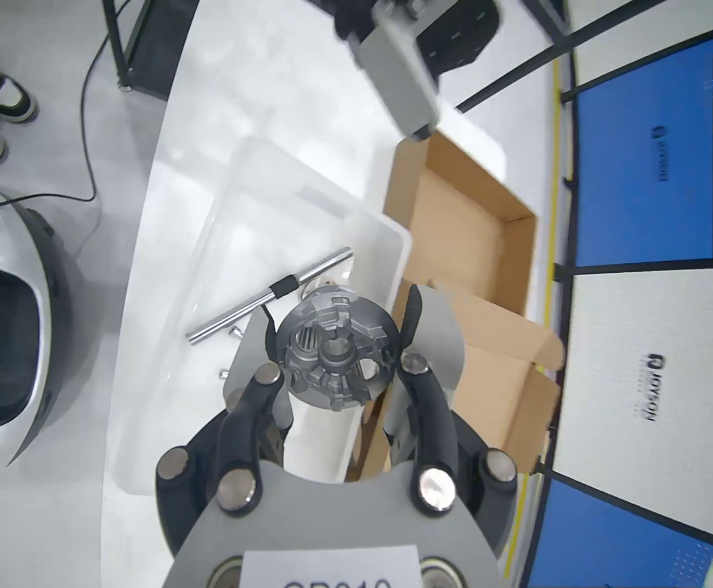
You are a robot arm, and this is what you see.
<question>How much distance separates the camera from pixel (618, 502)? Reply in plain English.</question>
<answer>Relative to the camera, pixel (618, 502) sits at a depth of 50.9 inches.</answer>
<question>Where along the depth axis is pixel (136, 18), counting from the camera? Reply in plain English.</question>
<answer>In camera coordinates, pixel (136, 18) has a depth of 28.0 inches.</answer>
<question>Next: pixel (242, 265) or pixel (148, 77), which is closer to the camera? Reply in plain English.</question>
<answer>Of pixel (148, 77) and pixel (242, 265), the one nearer the lens is pixel (242, 265).</answer>
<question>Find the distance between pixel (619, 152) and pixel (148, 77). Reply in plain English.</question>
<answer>Pixel (619, 152) and pixel (148, 77) are 100.2 inches apart.</answer>
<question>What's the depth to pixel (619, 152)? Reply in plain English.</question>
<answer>Measured from the camera, pixel (619, 152) is 63.4 inches away.</answer>
